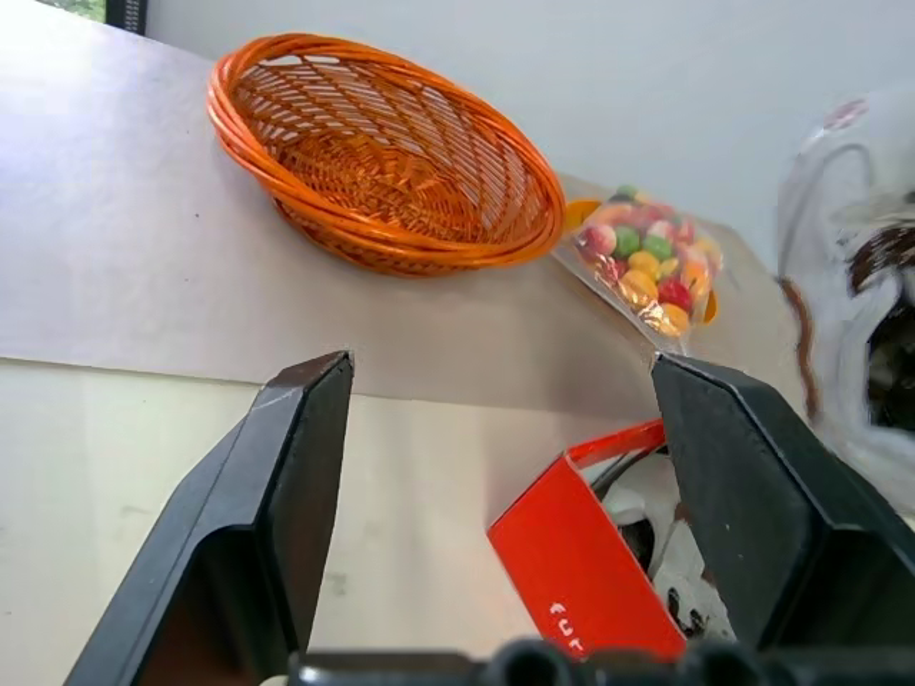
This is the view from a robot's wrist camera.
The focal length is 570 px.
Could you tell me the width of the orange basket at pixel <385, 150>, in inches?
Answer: About 9 inches across.
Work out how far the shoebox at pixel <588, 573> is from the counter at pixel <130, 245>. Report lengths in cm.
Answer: I get 27 centimeters.
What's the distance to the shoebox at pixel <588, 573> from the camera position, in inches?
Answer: About 9 inches.
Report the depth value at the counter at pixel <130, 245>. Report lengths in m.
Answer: It's roughly 0.29 meters from the lens.
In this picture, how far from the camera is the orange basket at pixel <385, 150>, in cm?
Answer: The camera is 42 centimeters from the orange basket at pixel <385, 150>.
